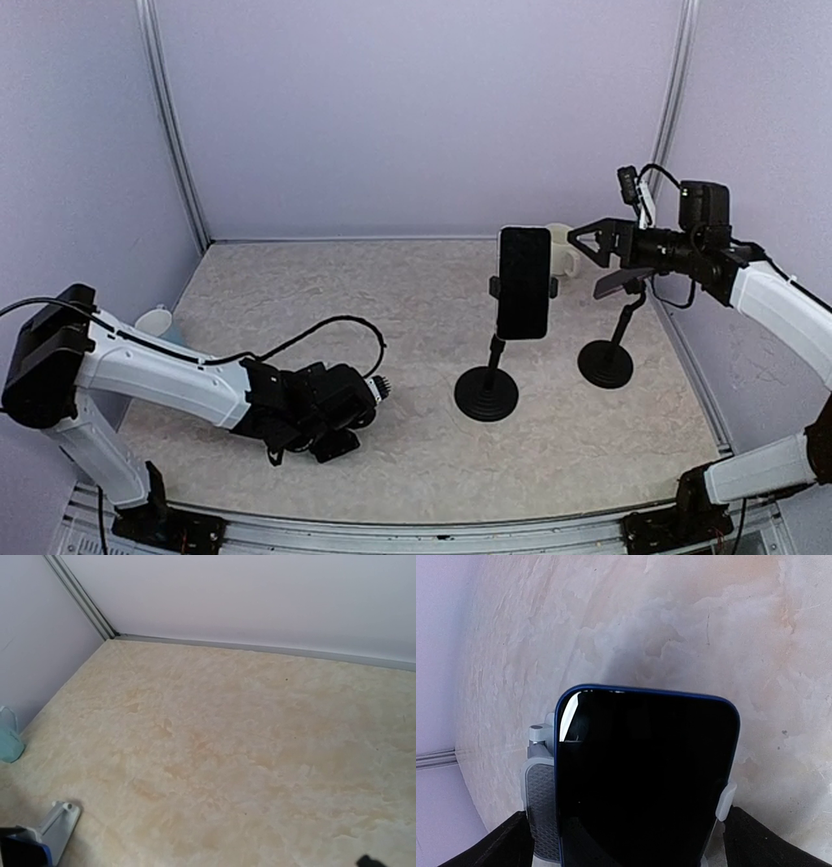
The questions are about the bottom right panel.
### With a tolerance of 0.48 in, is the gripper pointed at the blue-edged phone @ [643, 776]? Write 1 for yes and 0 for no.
0

